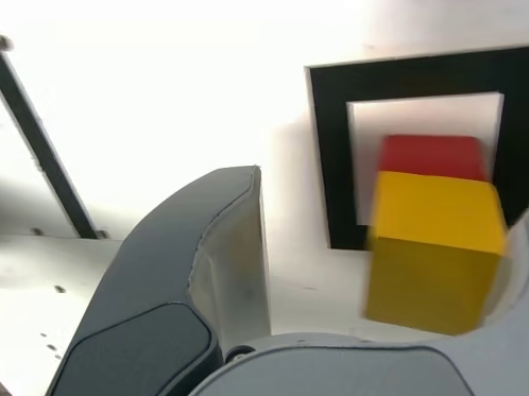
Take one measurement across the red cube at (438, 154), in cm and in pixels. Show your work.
Physical size ≈ 4.1 cm
Opposite edges: (380, 148), (483, 159)
Size in the image = √((483 - 380)² + (159 - 148)²) = 104 px
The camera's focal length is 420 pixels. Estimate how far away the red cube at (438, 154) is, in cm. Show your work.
Distance = focal length × physical size / size in the image = 420 × 4.1 / 104 = 16.6 cm
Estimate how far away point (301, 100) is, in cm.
19.6
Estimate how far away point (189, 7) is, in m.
0.186
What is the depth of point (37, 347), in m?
0.453
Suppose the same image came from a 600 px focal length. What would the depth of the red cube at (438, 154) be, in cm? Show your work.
Distance = focal length × physical size / size in the image = 600 × 4.1 / 104 = 23.7 cm
